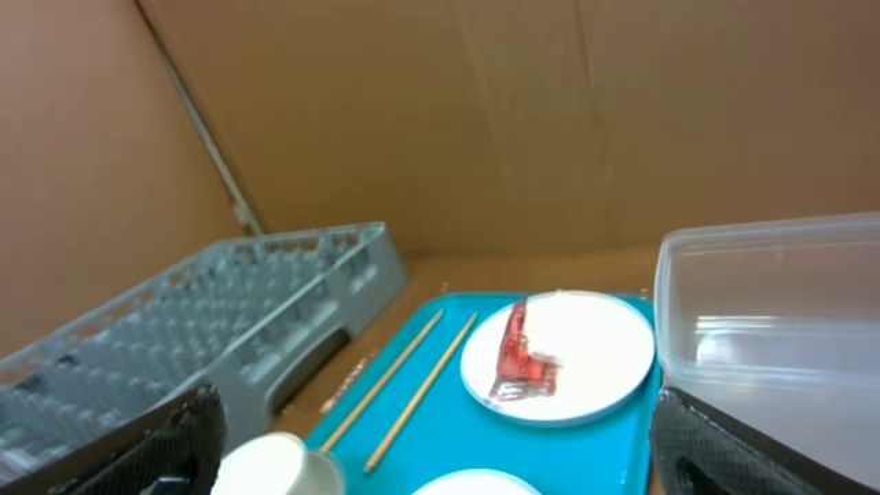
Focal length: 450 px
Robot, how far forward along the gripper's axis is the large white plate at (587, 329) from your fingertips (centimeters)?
31.7 cm.
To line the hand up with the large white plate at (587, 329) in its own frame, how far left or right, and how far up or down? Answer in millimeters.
156 mm right, 202 mm down.
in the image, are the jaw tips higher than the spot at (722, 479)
Yes.
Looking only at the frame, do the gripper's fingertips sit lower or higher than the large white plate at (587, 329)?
Lower.
